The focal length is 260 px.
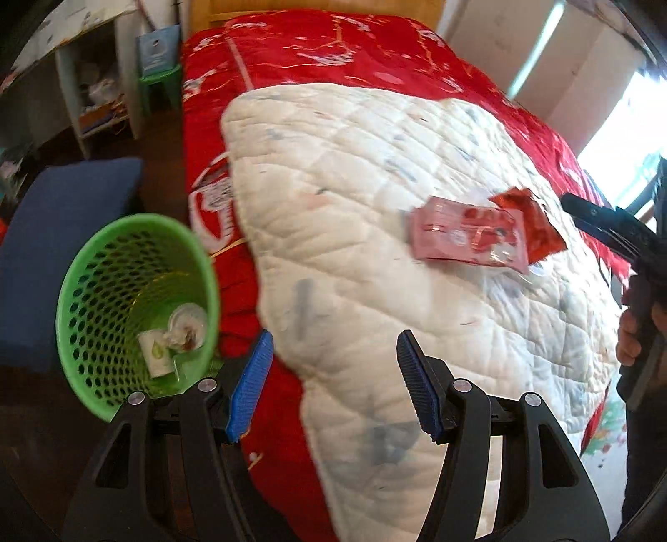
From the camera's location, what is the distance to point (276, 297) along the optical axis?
0.206 metres

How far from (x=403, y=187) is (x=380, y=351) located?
0.185 meters

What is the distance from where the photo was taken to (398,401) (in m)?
0.165

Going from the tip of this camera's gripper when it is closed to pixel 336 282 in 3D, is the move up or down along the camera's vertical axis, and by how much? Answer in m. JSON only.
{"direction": "up", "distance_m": 0.025}

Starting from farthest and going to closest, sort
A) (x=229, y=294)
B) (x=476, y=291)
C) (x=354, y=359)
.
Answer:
1. (x=229, y=294)
2. (x=476, y=291)
3. (x=354, y=359)

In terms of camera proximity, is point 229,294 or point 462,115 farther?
point 462,115

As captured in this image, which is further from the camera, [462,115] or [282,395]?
[462,115]

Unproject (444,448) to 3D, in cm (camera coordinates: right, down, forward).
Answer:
(8.3, 13.7, 14.9)

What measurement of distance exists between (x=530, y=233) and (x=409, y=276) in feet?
0.502

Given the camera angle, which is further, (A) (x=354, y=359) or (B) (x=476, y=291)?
(B) (x=476, y=291)

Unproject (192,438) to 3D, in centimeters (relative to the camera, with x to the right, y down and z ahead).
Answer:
(-3.7, 4.4, 4.9)

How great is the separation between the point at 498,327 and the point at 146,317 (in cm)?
57.3

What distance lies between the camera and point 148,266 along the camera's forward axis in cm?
34.6

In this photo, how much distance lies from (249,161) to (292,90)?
21.1 cm

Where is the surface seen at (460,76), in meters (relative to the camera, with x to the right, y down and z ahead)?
(0.656, -1.013, 0.951)

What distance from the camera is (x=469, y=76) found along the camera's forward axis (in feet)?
3.168

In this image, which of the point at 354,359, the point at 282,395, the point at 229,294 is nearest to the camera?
the point at 354,359

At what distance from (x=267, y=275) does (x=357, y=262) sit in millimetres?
80

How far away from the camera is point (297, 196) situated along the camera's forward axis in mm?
232

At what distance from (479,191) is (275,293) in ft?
1.114

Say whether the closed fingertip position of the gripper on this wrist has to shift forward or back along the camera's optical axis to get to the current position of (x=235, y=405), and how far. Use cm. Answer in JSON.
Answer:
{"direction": "back", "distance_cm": 6.4}

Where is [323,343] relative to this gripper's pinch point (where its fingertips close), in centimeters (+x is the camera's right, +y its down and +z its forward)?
(-0.9, 1.9, 5.3)

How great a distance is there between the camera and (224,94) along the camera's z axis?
44.0cm

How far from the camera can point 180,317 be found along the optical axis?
0.429 meters

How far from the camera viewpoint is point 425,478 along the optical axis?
140 mm

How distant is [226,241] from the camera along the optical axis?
28.3 cm

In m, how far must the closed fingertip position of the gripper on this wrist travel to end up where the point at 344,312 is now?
0.059
